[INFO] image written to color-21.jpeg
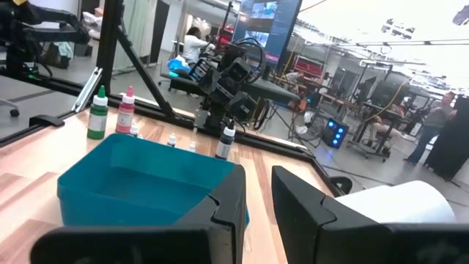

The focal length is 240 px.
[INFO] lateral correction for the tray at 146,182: left
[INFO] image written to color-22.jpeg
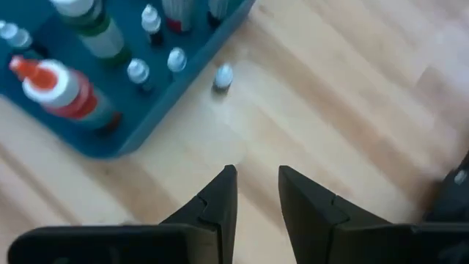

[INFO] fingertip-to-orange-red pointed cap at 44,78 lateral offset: left: 12.8 cm
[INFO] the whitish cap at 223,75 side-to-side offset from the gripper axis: left: 2.3 cm
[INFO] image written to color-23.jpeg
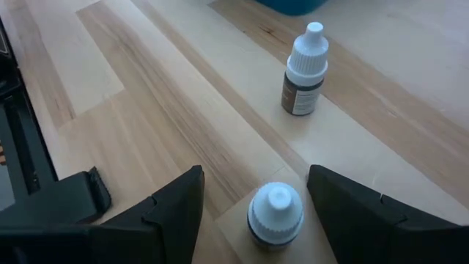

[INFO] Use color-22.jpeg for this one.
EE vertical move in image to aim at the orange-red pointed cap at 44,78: up
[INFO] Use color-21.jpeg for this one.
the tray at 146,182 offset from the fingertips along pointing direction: 28.7 cm
